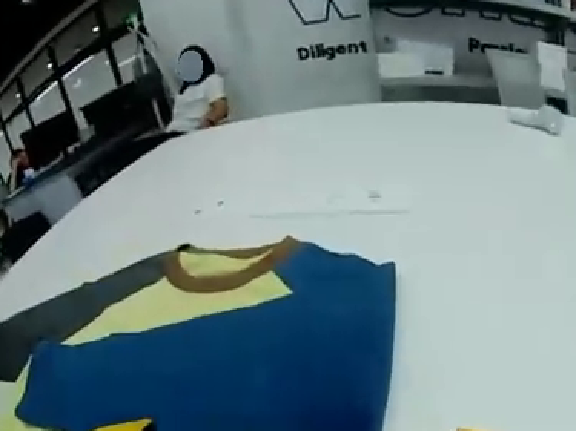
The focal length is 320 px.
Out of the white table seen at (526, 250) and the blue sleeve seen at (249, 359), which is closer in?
the blue sleeve
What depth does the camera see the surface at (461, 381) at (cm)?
~14.9 cm
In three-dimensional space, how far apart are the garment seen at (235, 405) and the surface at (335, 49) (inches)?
~99.5 in
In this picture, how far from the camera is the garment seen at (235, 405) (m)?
~0.164 m
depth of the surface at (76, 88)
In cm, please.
~328.3 cm
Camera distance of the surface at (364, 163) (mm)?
~459 mm
